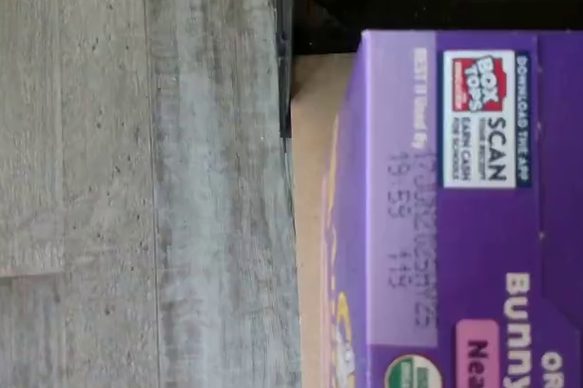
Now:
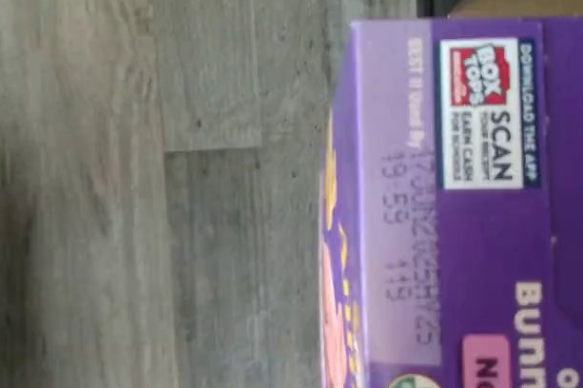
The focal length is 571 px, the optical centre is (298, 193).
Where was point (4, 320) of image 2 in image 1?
out of view
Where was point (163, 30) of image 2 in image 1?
out of view
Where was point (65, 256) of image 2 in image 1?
out of view
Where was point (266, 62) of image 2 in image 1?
[75, 157]
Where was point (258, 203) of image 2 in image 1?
[55, 352]
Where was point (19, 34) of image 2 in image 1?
out of view
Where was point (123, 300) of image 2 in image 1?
out of view
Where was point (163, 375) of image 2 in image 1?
out of view
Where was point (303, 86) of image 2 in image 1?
[125, 188]
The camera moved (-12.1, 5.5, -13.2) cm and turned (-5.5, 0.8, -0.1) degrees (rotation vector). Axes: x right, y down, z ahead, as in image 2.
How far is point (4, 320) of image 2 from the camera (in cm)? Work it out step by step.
Match in image 1: out of view, so can't triangulate
Depth by eye ~ 48.7 cm
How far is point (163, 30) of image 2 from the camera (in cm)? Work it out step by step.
Match in image 1: out of view, so can't triangulate
Depth by eye ~ 49.2 cm
